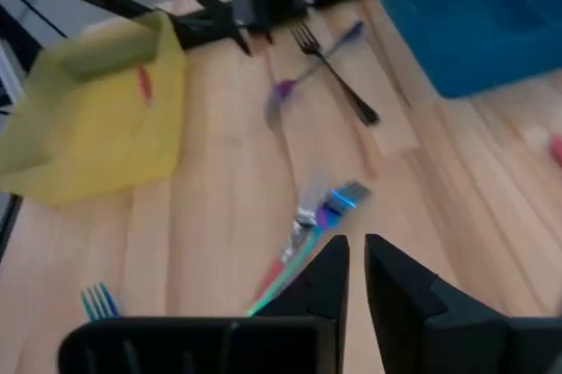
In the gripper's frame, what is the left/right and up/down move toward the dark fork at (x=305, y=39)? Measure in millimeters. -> left: 42; up: 86
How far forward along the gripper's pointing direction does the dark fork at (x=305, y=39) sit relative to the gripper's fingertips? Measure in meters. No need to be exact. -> 0.43
